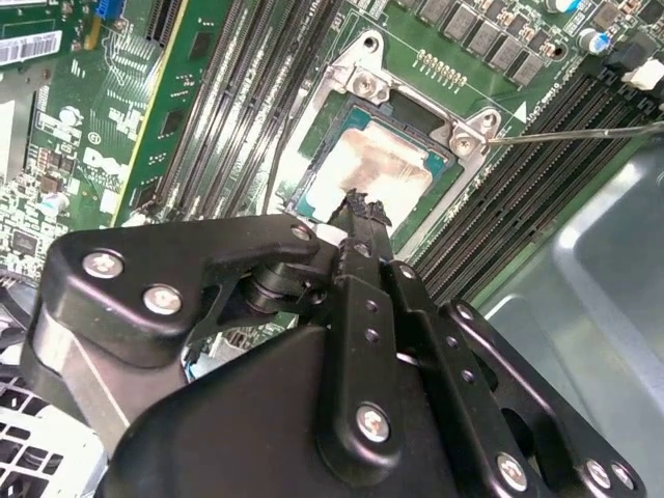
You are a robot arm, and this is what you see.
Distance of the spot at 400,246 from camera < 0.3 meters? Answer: Yep.
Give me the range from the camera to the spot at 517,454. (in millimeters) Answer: ~70 millimeters.
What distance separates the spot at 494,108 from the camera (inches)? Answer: ~6.3 inches.
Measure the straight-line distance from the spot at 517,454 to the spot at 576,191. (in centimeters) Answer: ~14.3 centimeters.
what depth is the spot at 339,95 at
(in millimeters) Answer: ~160 millimeters.
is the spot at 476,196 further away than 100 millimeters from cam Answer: Yep.
